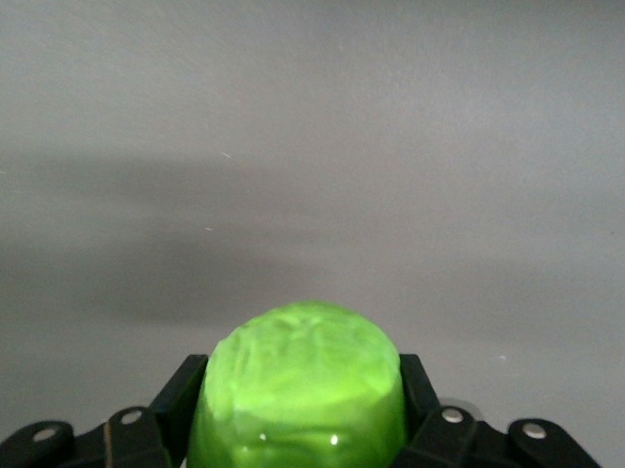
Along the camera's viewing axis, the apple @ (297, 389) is 123 mm out.
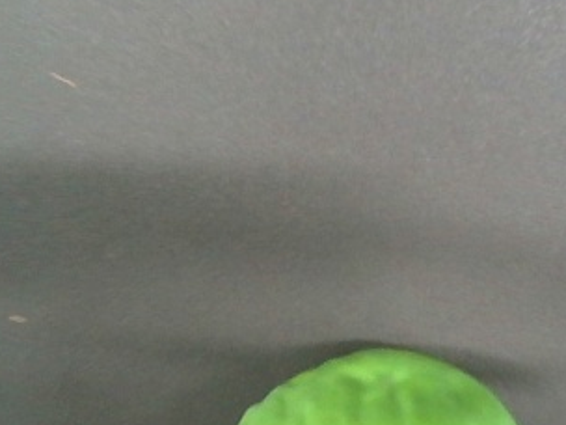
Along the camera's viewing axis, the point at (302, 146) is 165 mm out.
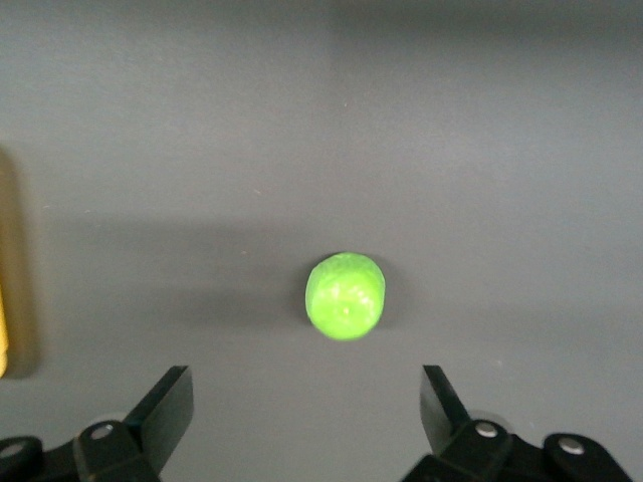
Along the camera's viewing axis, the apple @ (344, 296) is 321 mm out.
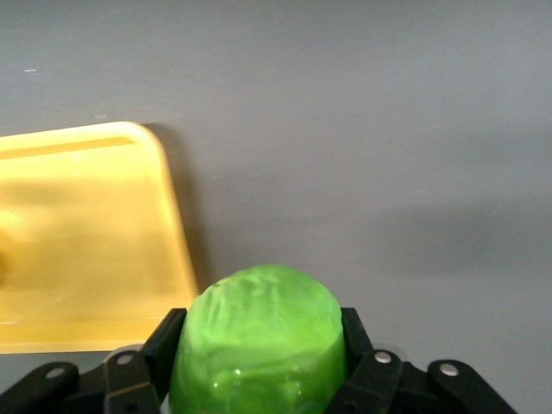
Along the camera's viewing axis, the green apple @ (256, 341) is 115 mm out.
